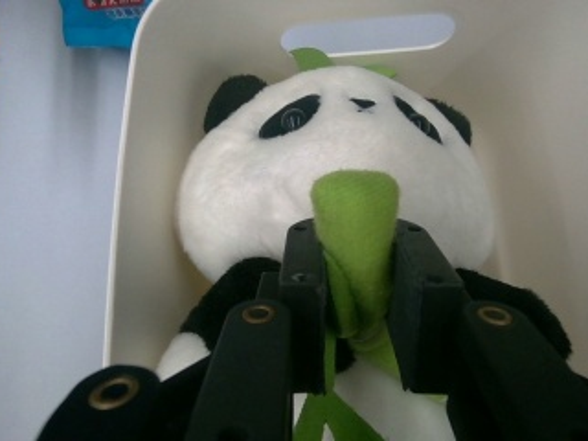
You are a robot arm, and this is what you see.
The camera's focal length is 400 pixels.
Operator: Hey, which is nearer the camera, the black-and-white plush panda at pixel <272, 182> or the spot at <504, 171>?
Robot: black-and-white plush panda at pixel <272, 182>
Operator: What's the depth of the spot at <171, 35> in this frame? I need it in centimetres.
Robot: 17
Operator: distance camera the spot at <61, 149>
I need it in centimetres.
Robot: 32
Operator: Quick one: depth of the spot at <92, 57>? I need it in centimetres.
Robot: 33
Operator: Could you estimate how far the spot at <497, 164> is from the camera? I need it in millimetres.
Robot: 231
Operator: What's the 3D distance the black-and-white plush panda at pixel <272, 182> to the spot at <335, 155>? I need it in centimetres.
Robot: 2
